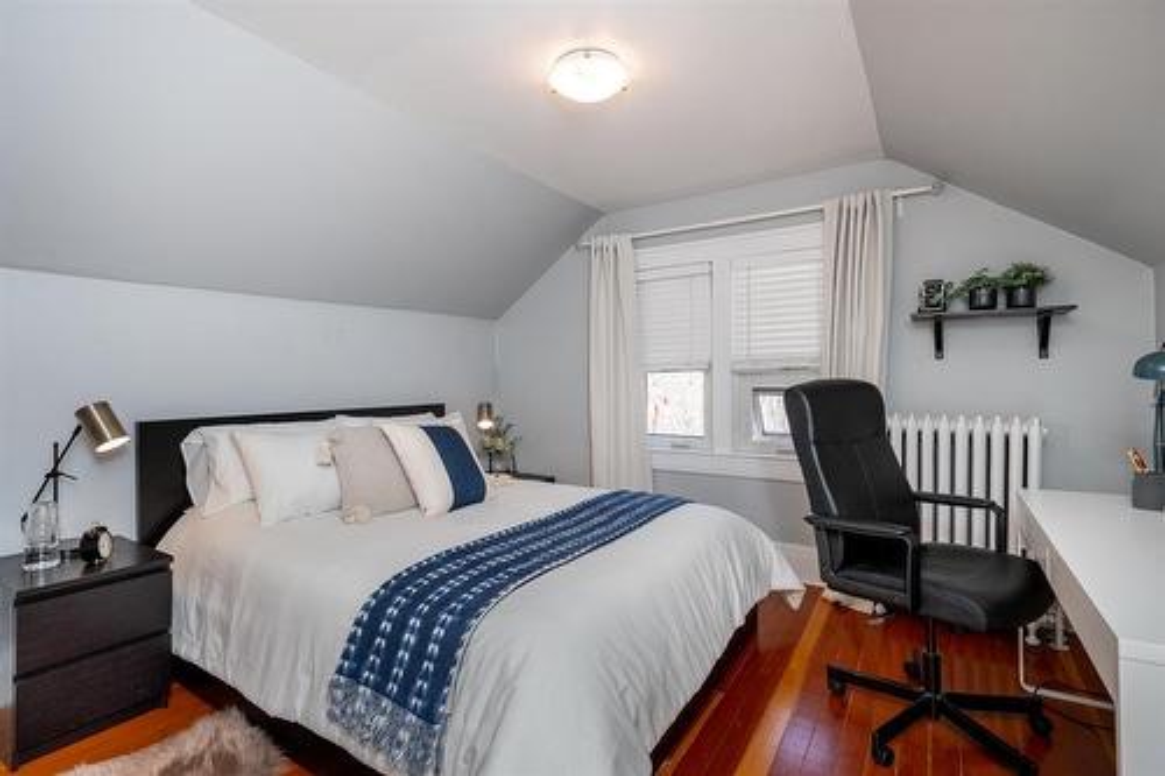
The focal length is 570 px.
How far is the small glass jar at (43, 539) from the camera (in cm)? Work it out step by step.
Endpoints: (41, 500), (40, 570)
Physical size ~ 25.3 cm
Apparent size = sqrt((41 - 40)**2 + (570 - 500)**2) = 70 px
Depth = focal length * physical size / apparent size = 570 * 25.3 / 70 = 206.0 cm
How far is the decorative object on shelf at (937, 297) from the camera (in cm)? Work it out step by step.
Endpoints: (918, 295), (950, 295)
Physical size ~ 16.4 cm
Apparent size = 950 - 918 = 32 px
Depth = focal length * physical size / apparent size = 570 * 16.4 / 32 = 292.1 cm
